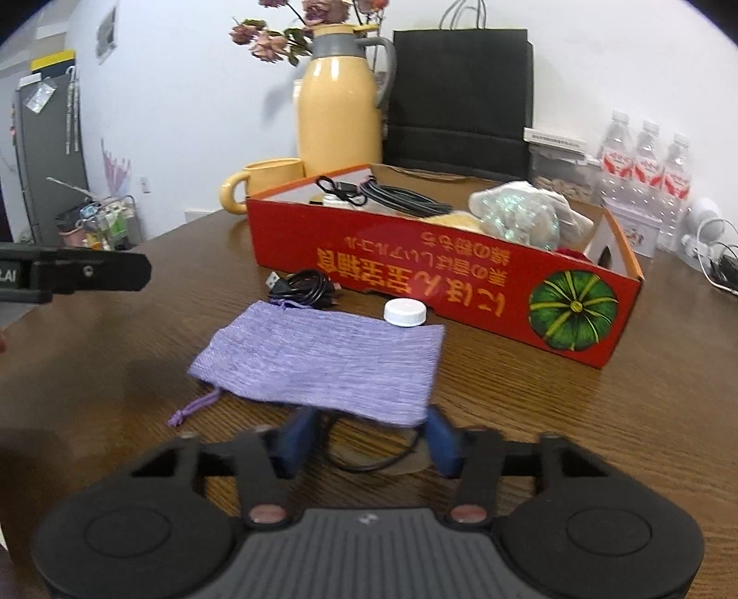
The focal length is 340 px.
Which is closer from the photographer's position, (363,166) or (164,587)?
(164,587)

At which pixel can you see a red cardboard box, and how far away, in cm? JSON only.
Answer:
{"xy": [415, 267], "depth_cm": 23.7}

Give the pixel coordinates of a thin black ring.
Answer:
[369,449]

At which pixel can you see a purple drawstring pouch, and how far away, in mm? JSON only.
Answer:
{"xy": [322, 360], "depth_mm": 202}

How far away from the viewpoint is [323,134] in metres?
0.463

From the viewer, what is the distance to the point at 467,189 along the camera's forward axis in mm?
397

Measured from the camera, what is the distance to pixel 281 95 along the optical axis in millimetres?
737

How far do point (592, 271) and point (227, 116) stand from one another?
1.104 m

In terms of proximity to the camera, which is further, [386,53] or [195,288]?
[386,53]

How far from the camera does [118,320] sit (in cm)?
25.7

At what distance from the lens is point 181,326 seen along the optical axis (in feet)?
0.806

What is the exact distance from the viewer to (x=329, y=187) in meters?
0.308

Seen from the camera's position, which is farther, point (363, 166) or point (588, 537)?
point (363, 166)

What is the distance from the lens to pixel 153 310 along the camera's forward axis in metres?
0.268

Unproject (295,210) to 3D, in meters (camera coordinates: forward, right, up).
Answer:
(0.264, -0.061, 0.100)

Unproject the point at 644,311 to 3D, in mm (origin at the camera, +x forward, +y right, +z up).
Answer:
(267, 280, 21)

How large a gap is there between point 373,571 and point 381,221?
0.219 metres

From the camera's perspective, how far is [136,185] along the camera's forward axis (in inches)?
52.44

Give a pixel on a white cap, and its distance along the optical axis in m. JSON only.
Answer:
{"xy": [405, 312], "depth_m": 0.233}

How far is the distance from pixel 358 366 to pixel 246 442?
0.374ft

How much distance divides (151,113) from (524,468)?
1.668 m

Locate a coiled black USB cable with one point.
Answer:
(306,286)
